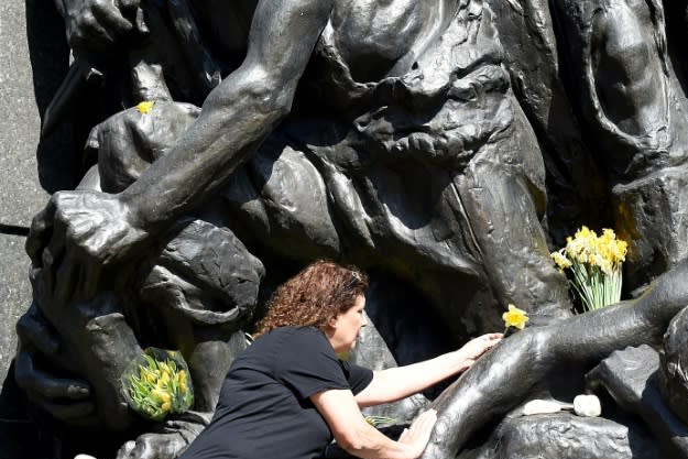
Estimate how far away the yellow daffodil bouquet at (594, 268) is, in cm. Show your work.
Edge pixels: (585, 226), (585, 311)
Physical size: about 31.1 cm
Apparent size = 311 - 226 = 85 px
Focal length: about 3720 px
Depth = focal length * physical size / apparent size = 3720 * 31.1 / 85 = 1361.1 cm
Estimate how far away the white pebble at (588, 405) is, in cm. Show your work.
Edge pixels: (571, 405), (601, 405)
Physical size: about 9.5 cm
Apparent size = 601 - 571 = 30 px
Depth = focal length * physical size / apparent size = 3720 * 9.5 / 30 = 1178.0 cm
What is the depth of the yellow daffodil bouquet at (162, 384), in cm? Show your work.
Edge pixels: (156, 348), (156, 421)
Physical size: about 25.6 cm
Apparent size = 421 - 348 = 73 px
Depth = focal length * physical size / apparent size = 3720 * 25.6 / 73 = 1304.5 cm
